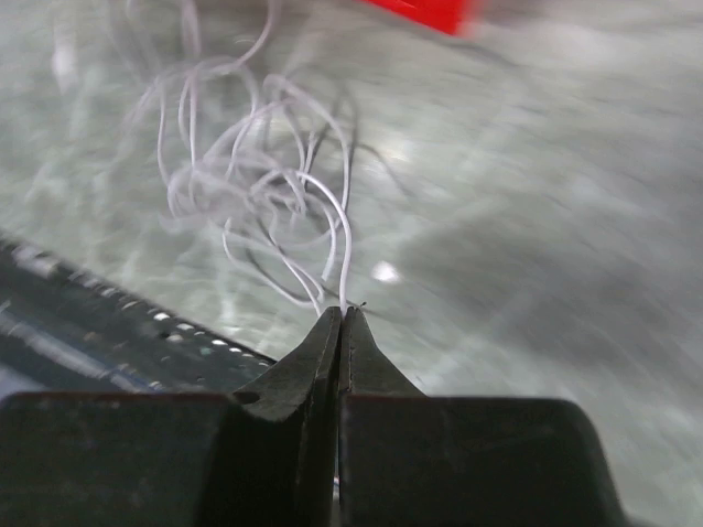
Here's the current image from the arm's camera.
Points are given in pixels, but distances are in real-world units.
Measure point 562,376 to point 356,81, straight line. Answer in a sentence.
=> Measured in 3D, the distance from point 562,376 to point 356,81 is 0.141 m.
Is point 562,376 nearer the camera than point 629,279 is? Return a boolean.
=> false
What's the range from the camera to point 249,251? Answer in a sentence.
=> The camera sees point 249,251 at a depth of 0.205 m.
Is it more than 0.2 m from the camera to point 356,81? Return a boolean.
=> false
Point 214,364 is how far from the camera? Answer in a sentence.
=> The z-distance from the camera to point 214,364 is 0.245 m.
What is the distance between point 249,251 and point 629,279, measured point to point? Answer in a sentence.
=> Measured point to point, point 249,251 and point 629,279 are 0.157 m apart.
